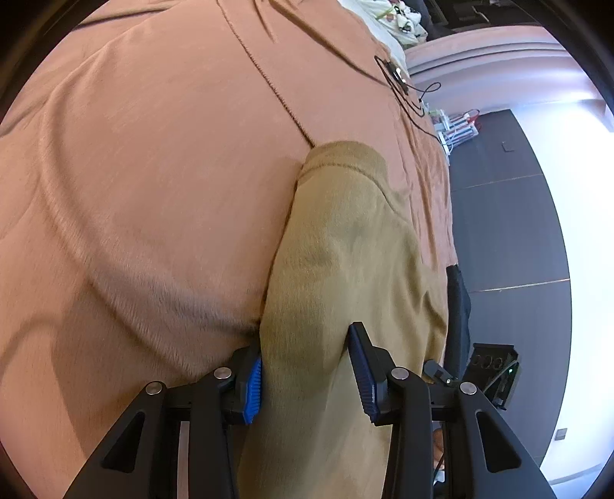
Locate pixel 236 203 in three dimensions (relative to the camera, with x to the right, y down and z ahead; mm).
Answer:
(-37, -31, 114)

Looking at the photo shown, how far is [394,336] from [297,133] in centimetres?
17.6

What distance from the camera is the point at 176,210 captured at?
0.09 m

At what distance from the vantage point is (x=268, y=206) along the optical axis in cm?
12.9

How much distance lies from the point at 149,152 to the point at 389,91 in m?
0.48

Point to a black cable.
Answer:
[403,88]

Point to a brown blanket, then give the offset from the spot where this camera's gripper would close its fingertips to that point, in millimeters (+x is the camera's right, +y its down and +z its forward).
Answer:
(153,172), offset (-68, -76, -48)

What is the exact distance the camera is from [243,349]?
9.8 cm

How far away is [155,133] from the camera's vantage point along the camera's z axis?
8.3 centimetres

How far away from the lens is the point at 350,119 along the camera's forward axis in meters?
0.23

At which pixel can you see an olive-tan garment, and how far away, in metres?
[345, 268], 0.115 metres

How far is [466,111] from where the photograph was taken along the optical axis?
1144 millimetres

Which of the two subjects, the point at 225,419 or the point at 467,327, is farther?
the point at 467,327

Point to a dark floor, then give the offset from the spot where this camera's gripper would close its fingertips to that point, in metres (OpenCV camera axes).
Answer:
(506,230), offset (1.244, -0.258, 0.968)

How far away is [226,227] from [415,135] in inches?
19.77

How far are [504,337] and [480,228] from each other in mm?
706

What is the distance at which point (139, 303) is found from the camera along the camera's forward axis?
0.242 ft

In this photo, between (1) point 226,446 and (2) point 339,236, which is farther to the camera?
(2) point 339,236

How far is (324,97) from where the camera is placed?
7.94 inches

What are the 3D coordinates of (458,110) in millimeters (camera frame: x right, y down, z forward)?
(1064, -1099, 1166)

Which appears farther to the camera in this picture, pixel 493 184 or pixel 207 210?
pixel 493 184
